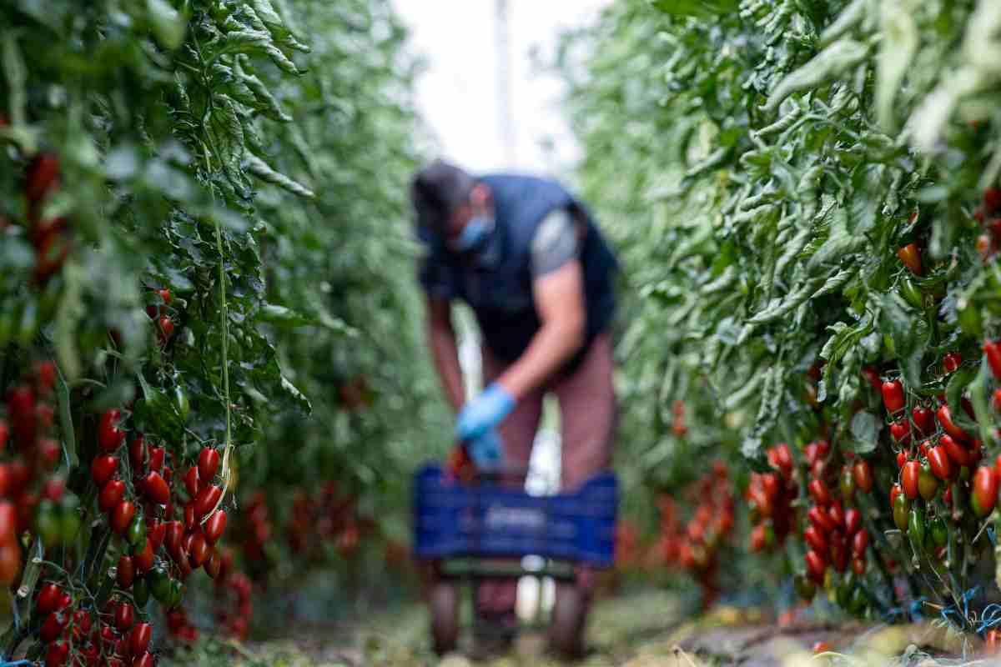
Find the distance between the blurred worker and the camera. In metres, please. Roughly is fine. Answer in JSON. Answer: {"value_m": 4.5}
Of the cluster of red tomatoes located at (832, 517) and the blue plastic crate, name the bigger one. Answer in JSON. Answer: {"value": "blue plastic crate"}
Which is the far one, the cluster of red tomatoes located at (832, 517) or the dark cap? Answer in JSON. Answer: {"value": "dark cap"}
